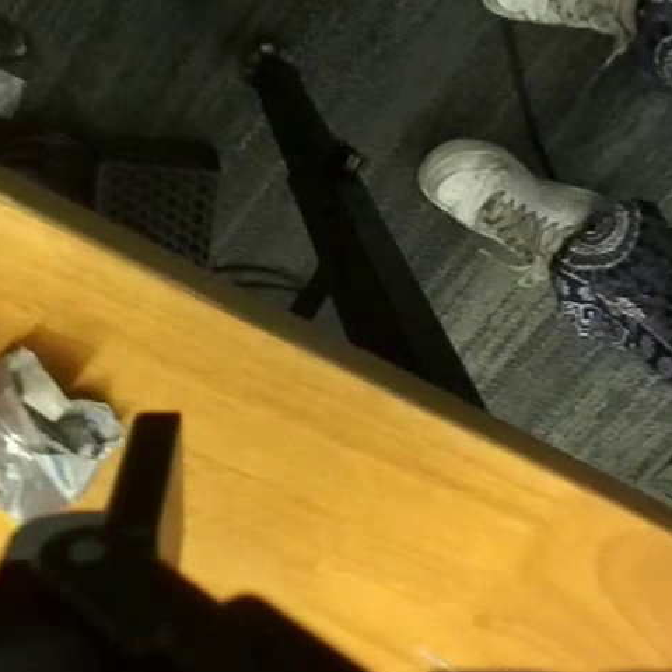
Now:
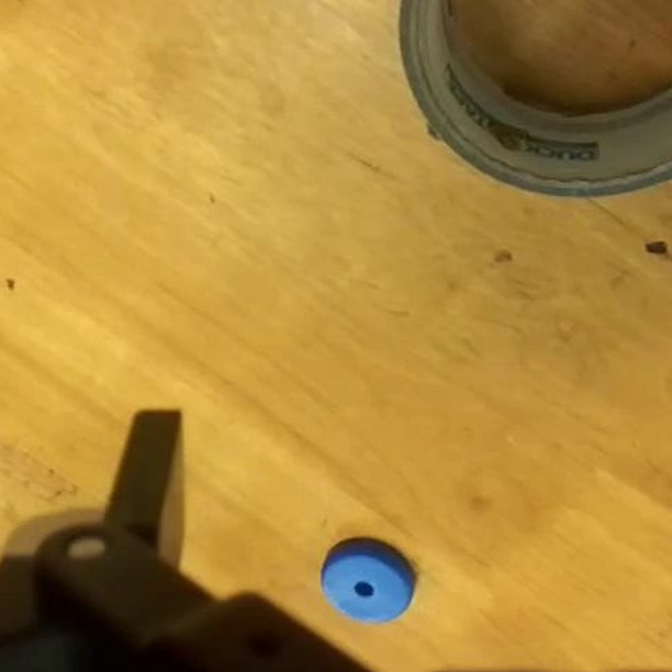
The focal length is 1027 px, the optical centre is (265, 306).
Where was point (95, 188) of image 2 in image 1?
out of view
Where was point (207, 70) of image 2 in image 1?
out of view
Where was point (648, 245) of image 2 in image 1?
out of view
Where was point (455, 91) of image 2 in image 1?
out of view
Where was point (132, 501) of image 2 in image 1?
on the gripper
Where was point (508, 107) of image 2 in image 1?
out of view
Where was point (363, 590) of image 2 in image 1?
out of view
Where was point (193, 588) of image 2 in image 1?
on the gripper
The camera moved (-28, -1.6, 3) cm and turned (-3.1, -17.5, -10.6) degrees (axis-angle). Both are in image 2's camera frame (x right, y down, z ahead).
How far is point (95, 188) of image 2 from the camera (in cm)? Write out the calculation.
Same point in image 1: out of view, so can't triangulate
Estimated depth: about 36.9 cm
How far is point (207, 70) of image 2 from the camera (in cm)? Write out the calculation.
Same point in image 1: out of view, so can't triangulate
Estimated depth: about 33.4 cm
